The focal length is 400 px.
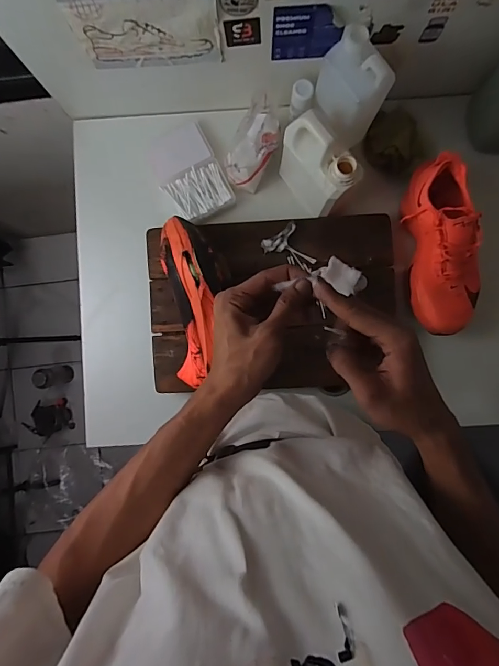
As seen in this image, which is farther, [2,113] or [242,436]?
[2,113]

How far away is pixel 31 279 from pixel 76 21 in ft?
3.870

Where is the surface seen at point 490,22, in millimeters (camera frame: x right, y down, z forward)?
(340, -437, 548)

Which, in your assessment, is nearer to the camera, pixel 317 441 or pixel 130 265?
pixel 317 441

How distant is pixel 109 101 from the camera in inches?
29.09

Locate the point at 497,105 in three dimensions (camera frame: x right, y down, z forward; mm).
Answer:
(418, -383, 660)

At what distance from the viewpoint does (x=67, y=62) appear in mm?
666

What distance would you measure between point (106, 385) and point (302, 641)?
2.045 feet

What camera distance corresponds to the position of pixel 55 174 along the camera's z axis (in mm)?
1183

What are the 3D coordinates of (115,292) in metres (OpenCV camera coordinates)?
(-0.252, -0.077, 0.750)

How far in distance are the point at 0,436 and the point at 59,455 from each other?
0.263m

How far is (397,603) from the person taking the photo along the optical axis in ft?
0.726

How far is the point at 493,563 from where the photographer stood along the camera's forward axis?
0.337 m

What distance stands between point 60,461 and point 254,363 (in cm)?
139.4

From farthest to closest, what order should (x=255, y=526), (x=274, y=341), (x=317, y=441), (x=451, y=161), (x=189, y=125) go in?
(x=189, y=125), (x=451, y=161), (x=317, y=441), (x=274, y=341), (x=255, y=526)

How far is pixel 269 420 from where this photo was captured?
1.554 feet

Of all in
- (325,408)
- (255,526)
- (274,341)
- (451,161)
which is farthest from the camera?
(451,161)

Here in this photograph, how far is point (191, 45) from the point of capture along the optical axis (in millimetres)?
553

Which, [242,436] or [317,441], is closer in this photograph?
[317,441]

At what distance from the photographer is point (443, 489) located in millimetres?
358

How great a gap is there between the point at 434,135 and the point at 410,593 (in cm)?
74.8

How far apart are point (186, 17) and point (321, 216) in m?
0.334

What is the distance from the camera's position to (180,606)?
0.226m
